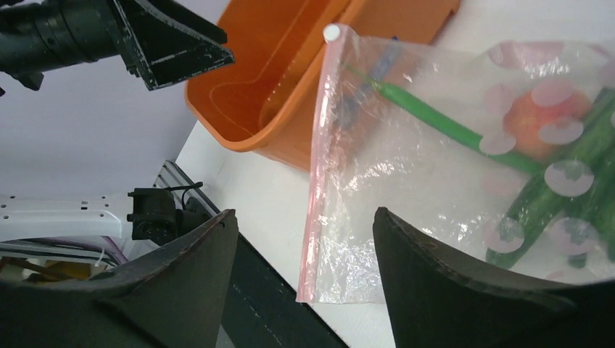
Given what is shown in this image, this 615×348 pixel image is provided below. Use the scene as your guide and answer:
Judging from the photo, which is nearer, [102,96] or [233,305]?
[233,305]

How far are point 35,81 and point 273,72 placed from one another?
1.165 ft

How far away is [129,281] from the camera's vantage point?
2.61 inches

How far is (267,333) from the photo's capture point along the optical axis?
448mm

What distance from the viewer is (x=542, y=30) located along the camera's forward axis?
0.342m

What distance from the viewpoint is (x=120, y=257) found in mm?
847

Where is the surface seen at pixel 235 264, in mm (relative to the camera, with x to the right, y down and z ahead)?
(-119, 149, 536)

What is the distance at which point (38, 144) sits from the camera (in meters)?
0.680

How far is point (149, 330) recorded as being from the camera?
6.7 cm

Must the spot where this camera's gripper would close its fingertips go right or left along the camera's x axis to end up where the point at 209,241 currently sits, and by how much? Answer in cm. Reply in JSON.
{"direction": "left", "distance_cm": 3.1}

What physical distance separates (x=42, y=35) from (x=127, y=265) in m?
0.302

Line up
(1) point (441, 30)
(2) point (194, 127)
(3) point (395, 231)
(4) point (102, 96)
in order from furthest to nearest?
(2) point (194, 127) → (4) point (102, 96) → (1) point (441, 30) → (3) point (395, 231)

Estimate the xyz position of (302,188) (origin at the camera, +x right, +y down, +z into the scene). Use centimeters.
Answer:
(-0.3, 1.5, 49.4)

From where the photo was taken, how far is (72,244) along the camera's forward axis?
77.9cm

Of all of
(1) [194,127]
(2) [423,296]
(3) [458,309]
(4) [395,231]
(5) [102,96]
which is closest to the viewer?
(3) [458,309]

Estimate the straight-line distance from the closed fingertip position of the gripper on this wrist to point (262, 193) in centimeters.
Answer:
41.2

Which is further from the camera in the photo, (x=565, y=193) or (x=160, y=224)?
(x=160, y=224)

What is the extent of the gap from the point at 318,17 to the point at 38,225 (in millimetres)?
566

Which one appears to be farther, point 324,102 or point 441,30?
point 441,30

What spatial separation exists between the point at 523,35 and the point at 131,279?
17.70 inches

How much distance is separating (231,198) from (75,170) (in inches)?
17.22

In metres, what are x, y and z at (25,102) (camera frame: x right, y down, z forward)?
(-0.566, -0.156, 0.630)

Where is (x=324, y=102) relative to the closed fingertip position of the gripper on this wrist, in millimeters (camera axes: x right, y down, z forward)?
(20, -89, 140)

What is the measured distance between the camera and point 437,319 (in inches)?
3.01

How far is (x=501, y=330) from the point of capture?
5.2cm

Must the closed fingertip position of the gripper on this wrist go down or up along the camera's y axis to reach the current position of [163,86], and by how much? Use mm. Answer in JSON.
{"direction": "up", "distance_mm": 104}

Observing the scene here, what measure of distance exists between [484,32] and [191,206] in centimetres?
60.6
